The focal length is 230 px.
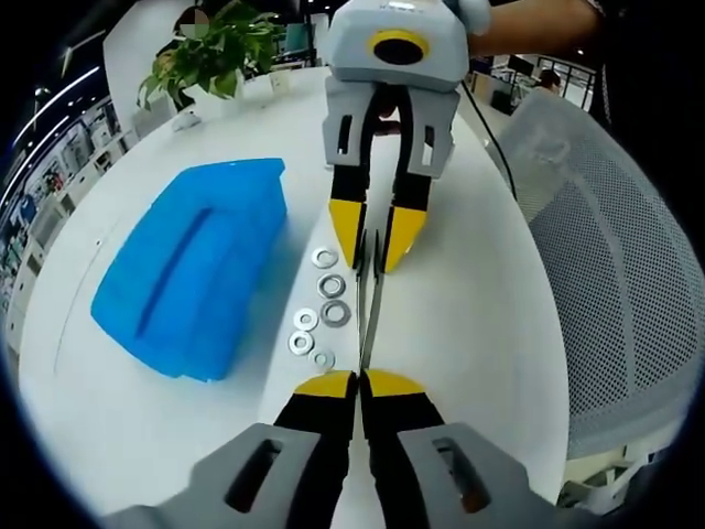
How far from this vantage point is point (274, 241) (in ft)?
0.597

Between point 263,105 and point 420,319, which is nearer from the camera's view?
point 420,319

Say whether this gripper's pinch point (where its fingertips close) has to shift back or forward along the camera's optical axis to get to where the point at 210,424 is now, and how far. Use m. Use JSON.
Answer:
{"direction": "back", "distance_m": 0.019}

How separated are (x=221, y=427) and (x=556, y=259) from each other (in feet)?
1.157

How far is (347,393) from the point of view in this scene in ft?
0.290

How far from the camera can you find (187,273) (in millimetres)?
160

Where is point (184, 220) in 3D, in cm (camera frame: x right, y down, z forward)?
(-17.2, -4.4, 18.1)

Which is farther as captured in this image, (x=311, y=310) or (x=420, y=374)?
(x=311, y=310)

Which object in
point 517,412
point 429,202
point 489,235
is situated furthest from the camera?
point 429,202

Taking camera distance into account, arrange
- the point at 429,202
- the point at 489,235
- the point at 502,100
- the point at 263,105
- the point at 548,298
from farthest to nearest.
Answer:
the point at 502,100, the point at 263,105, the point at 429,202, the point at 489,235, the point at 548,298

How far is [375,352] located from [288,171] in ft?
0.722

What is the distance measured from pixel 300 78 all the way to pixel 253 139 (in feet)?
2.550

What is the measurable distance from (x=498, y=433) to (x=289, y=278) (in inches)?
6.98

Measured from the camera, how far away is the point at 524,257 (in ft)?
0.572

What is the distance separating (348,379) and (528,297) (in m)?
0.153

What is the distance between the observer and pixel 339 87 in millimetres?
115

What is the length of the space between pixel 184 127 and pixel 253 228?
668 mm

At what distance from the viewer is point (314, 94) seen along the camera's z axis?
1.676ft

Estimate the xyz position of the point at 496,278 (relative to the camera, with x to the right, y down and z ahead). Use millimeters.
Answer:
(110, 10, 162)

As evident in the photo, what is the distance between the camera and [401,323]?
142mm

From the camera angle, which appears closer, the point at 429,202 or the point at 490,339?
the point at 490,339

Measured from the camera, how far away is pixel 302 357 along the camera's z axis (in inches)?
5.06

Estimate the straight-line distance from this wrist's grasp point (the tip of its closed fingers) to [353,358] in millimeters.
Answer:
15

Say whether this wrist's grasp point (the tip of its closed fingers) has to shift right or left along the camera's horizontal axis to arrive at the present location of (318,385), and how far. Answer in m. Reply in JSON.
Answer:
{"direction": "left", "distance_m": 0.021}

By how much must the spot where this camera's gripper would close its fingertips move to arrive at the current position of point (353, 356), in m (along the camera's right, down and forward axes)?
(-0.006, -0.005, 0.014)

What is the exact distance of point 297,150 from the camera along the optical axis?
28.2cm

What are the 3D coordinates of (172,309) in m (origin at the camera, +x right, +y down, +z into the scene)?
(-0.147, 0.035, 0.140)
